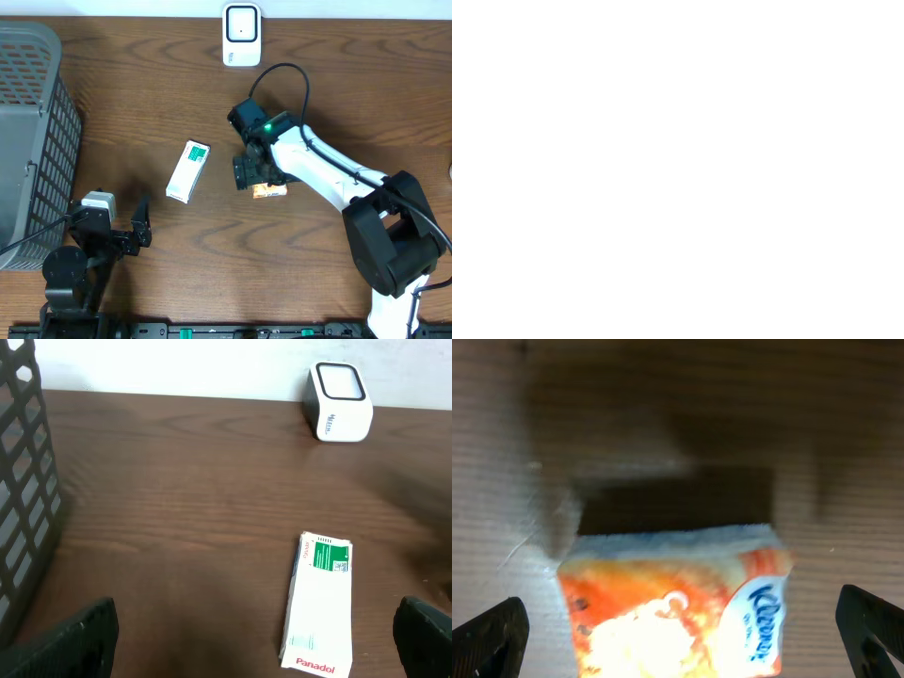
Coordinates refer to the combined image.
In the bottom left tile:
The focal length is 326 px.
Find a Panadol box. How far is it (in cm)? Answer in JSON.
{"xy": [318, 604], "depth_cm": 27.6}
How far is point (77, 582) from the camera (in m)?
0.29
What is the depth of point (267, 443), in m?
0.49
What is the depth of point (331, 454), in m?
0.49
